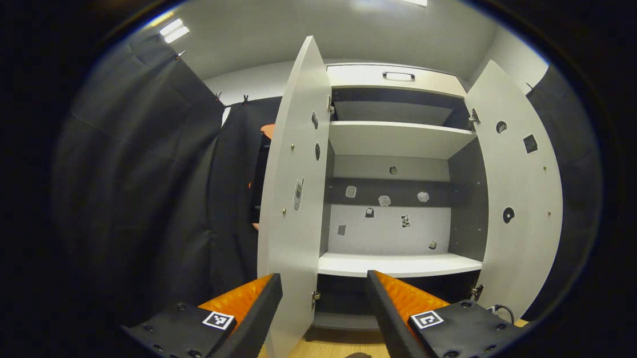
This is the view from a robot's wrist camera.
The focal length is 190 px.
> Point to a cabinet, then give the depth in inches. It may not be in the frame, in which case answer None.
<396, 262>, 17.9 in
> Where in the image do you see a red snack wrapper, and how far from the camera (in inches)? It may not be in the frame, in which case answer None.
None
